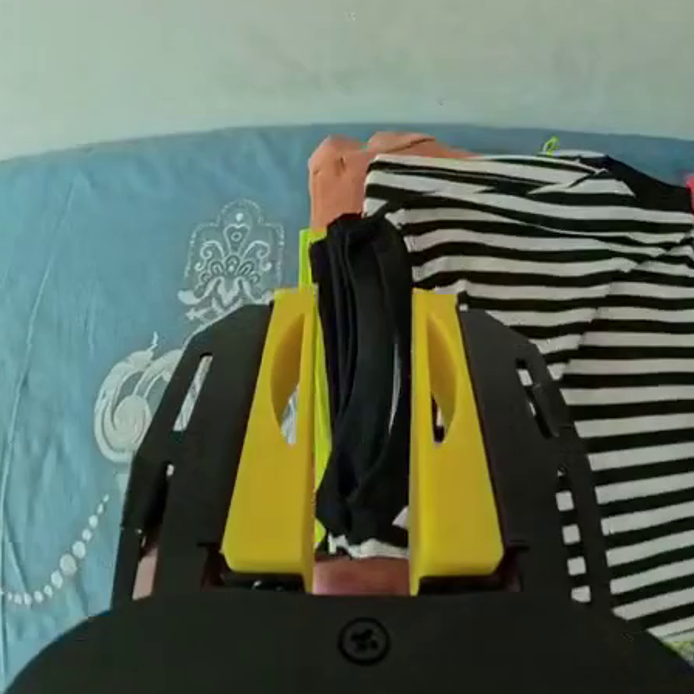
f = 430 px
Determine whether pixel x=143, y=6 is located at a distance greater than 50 cm from the camera.
Answer:
No
I need the actual distance from pixel x=239, y=17 to pixel x=439, y=501, not the on-screen one. A rough figure will do.
Answer:
They're about 44 cm apart.
What is the distance between the camera and pixel x=282, y=482? A rough figure will do.
Answer:
The depth is 7 cm.
For my depth test, please say which of pixel x=592, y=25 and pixel x=367, y=106 is the farther object.
Answer:
Pixel x=367, y=106 is the farther one.
Pixel x=439, y=501 nearer to the lens than pixel x=54, y=124?
Answer:
Yes
Straight-line distance, pixel x=367, y=106 to pixel x=54, y=124? A rough figure will do.
Answer:
Around 41 cm, point to point.
Pixel x=239, y=17 — depth? A rough figure will do.
Answer:
Around 33 cm.
Estimate the real-world distance between pixel x=592, y=25 and pixel x=143, y=6. A rough figure will do.
Answer:
I get 44 cm.
